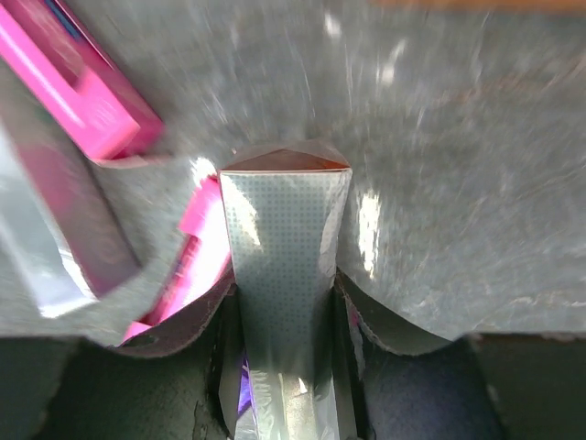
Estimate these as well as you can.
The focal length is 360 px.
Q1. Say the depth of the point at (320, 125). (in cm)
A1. 20.9 cm.

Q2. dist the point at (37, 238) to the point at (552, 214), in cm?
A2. 28.9 cm.

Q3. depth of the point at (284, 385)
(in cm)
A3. 12.6 cm.

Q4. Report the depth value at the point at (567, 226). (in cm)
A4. 20.7 cm.

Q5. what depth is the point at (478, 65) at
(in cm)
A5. 19.5 cm.

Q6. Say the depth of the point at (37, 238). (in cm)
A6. 18.9 cm.

